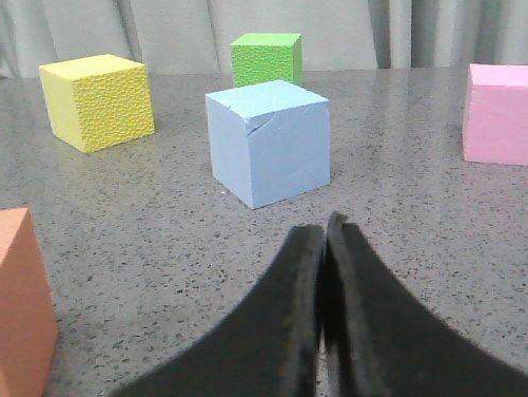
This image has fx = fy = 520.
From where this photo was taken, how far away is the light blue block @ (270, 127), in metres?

0.309 metres

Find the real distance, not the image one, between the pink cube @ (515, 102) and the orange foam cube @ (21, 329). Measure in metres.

0.310 metres

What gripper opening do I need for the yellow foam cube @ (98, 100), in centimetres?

8.2 centimetres

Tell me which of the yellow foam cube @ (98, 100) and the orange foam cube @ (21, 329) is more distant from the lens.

the yellow foam cube

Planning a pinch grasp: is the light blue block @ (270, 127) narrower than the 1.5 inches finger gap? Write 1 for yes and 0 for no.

0

